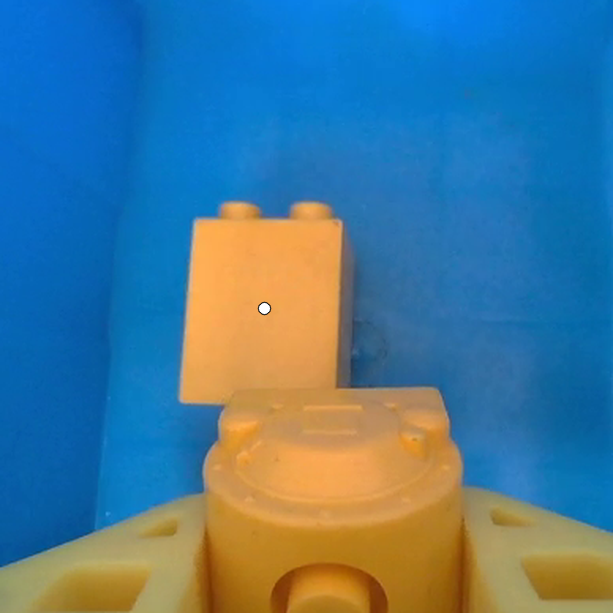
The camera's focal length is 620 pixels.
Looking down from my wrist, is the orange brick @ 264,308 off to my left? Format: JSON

{"answer": true}

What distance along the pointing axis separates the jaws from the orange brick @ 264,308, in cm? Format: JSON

{"answer_cm": 4.1}

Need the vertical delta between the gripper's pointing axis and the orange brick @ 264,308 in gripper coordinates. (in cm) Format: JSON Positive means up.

{"up_cm": 1.6}

